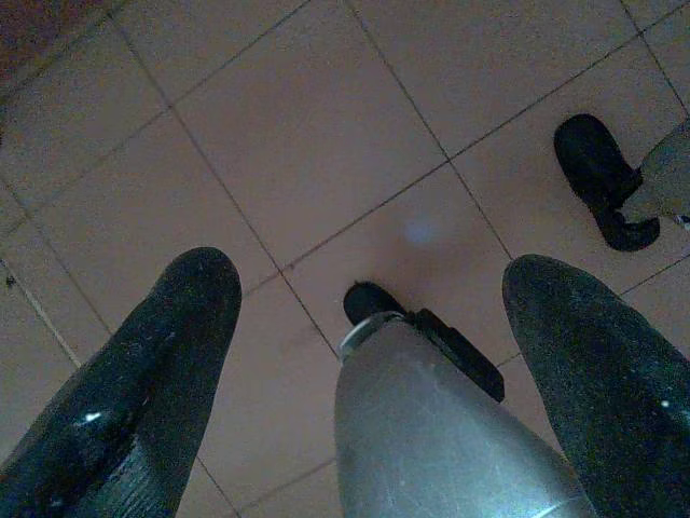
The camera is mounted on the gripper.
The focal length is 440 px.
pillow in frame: No
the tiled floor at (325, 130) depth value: 61.7 centimetres
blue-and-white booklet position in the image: No blue-and-white booklet in view
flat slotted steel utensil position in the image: No flat slotted steel utensil in view
